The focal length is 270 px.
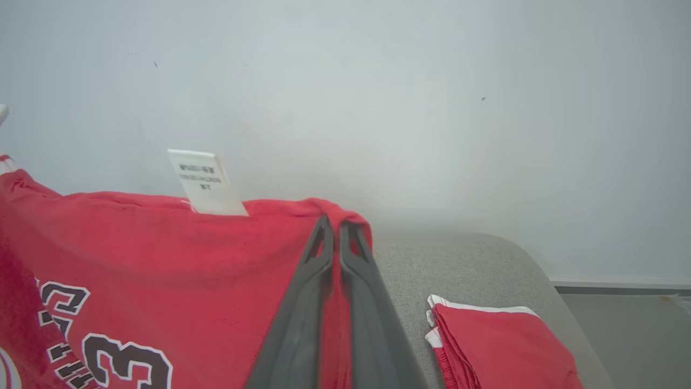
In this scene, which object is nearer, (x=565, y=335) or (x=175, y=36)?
(x=565, y=335)

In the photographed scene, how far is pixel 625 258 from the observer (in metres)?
0.635

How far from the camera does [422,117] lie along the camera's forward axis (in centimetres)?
48.3

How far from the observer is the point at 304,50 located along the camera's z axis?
0.433m

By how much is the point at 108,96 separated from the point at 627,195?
1062mm

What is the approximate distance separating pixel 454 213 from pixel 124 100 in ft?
2.310

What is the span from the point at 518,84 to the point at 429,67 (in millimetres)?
153

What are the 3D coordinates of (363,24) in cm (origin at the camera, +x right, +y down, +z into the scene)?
(2.6, -25.4, 40.8)

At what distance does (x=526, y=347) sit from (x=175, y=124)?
2.150ft

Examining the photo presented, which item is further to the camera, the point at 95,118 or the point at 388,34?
the point at 95,118

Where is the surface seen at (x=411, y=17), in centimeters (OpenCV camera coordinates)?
(9.6, -25.8, 39.9)

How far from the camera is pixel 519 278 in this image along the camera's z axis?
0.395 meters

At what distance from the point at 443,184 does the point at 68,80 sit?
749 millimetres

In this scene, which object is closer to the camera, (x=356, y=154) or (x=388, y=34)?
(x=388, y=34)

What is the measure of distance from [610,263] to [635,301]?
214mm

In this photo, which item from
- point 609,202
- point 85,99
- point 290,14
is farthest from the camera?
point 609,202

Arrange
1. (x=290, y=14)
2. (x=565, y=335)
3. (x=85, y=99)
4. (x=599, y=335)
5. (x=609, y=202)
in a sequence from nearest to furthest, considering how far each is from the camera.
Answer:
(x=565, y=335), (x=290, y=14), (x=85, y=99), (x=609, y=202), (x=599, y=335)

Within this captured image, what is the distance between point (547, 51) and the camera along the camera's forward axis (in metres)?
0.411

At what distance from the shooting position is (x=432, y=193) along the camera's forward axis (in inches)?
22.39

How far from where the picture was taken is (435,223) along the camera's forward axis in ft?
2.010

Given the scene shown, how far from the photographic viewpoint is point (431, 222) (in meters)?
0.612

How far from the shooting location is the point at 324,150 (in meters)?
0.530

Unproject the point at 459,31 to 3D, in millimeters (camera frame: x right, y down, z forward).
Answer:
(170, -243, 405)
